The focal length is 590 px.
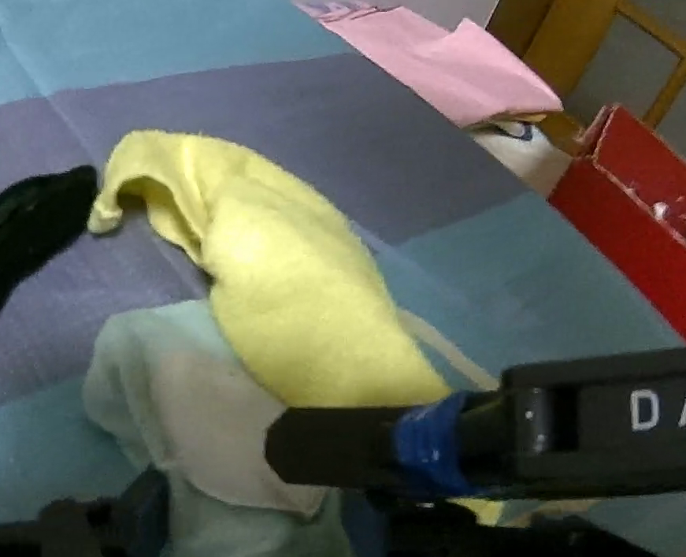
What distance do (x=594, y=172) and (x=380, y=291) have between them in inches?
12.70

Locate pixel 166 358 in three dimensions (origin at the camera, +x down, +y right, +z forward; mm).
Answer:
(23, -50, 161)

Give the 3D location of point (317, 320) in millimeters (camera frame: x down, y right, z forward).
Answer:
(12, -8, 175)

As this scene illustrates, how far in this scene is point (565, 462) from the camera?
0.263ft

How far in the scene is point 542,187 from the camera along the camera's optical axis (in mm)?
672

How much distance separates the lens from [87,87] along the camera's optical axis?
11.03 inches

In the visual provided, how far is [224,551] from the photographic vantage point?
0.418ft

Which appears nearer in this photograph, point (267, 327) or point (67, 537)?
point (67, 537)

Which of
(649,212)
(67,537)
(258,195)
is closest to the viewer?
(67,537)

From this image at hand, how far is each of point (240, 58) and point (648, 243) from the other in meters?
0.336

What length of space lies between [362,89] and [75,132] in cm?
20.0

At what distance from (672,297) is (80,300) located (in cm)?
43.5

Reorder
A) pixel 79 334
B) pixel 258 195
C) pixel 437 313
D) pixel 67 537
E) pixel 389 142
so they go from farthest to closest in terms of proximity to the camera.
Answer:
pixel 389 142, pixel 437 313, pixel 258 195, pixel 79 334, pixel 67 537

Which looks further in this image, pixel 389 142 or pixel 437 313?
pixel 389 142

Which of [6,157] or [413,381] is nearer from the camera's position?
[413,381]

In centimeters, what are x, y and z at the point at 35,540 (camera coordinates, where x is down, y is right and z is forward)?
(4.2, -4.9, 7.9)

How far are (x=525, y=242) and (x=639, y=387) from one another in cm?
25.3

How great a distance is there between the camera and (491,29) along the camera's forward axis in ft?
4.325

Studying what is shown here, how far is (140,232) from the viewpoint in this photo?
22.0 cm

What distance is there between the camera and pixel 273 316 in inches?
6.97

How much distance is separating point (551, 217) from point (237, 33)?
0.801 ft

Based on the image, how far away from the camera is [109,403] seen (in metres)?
0.155

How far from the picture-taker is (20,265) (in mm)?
180
